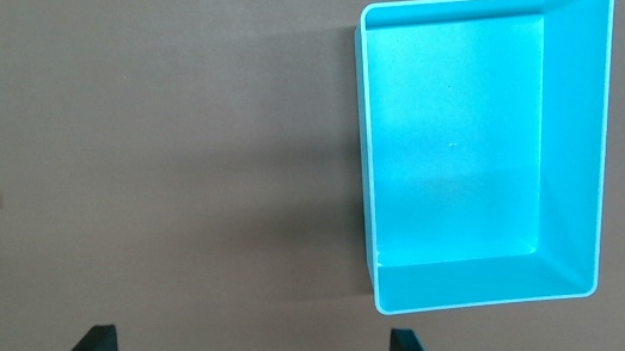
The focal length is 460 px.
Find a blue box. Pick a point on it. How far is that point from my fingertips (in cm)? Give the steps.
Where the fingertips would meet: pixel (258, 340), depth ≈ 16.4 cm
Blue box: pixel (483, 90), depth ≈ 55.2 cm
Forward = object depth − fingertip depth = 55.2 − 16.4 = 38.8 cm
Right of the fingertips ≈ 24.4 cm
Down from the fingertips ≈ -15.9 cm
Straight-line distance = √(forward² + right² + down²) = √(38.8² + 24.4² + (-15.9)²) = 48.5 cm
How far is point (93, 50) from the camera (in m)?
0.537
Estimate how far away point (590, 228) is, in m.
0.491
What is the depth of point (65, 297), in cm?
59.4
